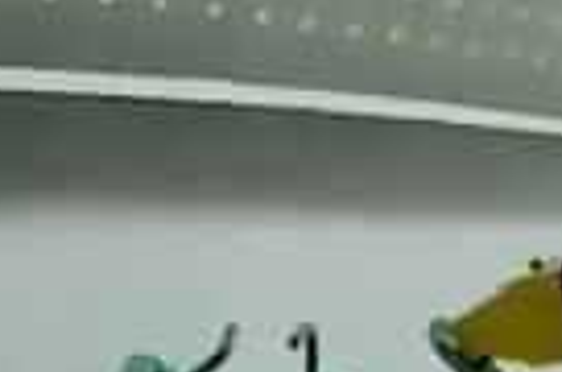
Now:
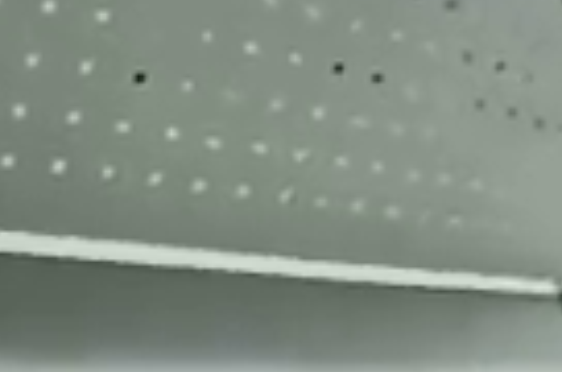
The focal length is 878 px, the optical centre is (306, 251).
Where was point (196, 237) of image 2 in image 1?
[304, 78]
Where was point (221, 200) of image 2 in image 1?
[331, 39]
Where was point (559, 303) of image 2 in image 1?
out of view
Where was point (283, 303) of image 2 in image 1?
[394, 146]
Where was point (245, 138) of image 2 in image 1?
out of view
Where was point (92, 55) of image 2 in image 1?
out of view
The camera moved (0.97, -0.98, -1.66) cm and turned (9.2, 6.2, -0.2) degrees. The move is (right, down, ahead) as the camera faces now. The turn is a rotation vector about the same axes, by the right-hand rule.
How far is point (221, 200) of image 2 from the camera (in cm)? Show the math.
Same point in image 1: (331, 39)
Lens distortion: small
Without the rotation = (331, 39) rotated by (-9.2, -6.2, 0.2) degrees = (237, 184)
Disparity in x = 237 - 221 = 16 px
Pixels from centre = 237 - 306 = -69 px
Depth = (focal length * move right - pixels from centre * move ahead) / disparity = (878 * 0.97 - (-69) * (-1.66)) / 16 = (851.66 - 114.54) / 16 = 737.12 / 16 = 46.1 cm
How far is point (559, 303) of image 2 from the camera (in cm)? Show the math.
Same point in image 1: out of view, so can't triangulate
Depth: about 63.0 cm
